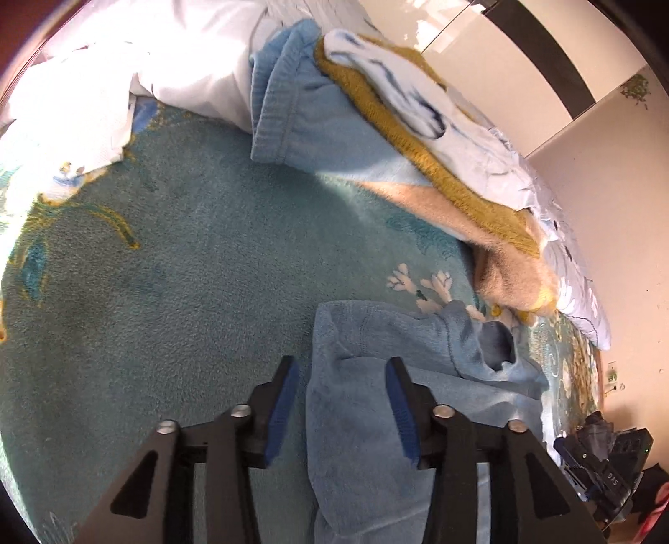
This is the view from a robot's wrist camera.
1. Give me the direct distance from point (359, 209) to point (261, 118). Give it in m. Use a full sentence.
The estimated distance from point (261, 118) to point (359, 209) is 0.125 m.
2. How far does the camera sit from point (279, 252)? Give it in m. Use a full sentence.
From where the picture was taken, point (279, 252) is about 0.182 m away.
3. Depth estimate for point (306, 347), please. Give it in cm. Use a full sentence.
Measured from the camera, point (306, 347) is 16.7 cm away.
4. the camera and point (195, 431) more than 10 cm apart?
No
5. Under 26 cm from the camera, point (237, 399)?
Yes
